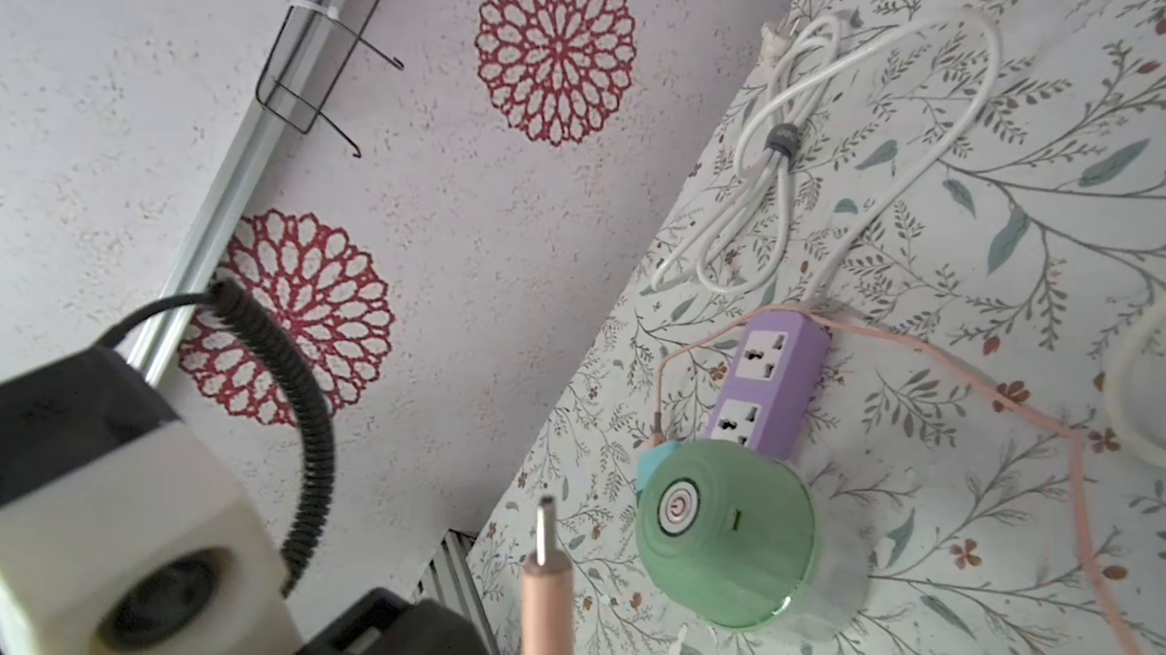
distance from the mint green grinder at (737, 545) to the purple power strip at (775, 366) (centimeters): 16.3
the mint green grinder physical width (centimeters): 9.7
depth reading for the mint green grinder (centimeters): 30.2
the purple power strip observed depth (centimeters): 42.7
